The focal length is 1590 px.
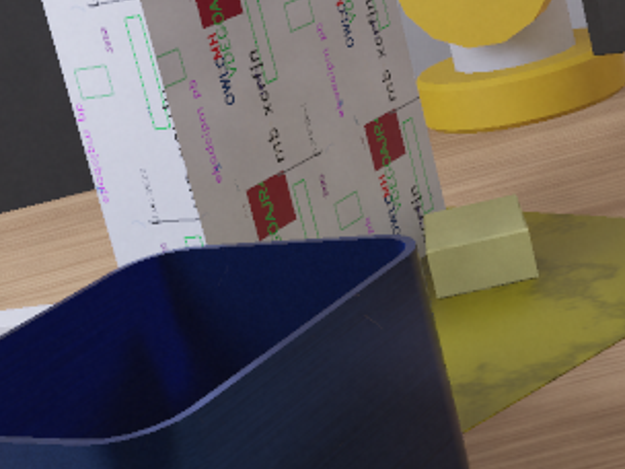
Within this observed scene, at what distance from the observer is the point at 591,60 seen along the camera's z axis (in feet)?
3.398

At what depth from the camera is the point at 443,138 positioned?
3.480ft

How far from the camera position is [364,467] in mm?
496

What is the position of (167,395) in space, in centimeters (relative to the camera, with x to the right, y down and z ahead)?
(-5.6, 6.2, 61.4)

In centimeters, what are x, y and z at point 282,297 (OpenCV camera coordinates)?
(-1.1, 2.3, 58.4)

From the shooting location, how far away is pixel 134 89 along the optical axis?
66.5 centimetres

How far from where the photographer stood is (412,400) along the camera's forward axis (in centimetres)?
52.0

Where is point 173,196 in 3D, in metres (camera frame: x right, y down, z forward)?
(-0.059, -0.016, 0.674)

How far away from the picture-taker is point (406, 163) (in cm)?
79.7

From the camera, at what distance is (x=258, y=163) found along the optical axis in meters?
0.703

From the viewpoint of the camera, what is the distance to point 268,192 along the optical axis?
2.323ft

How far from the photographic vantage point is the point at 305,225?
2.391ft
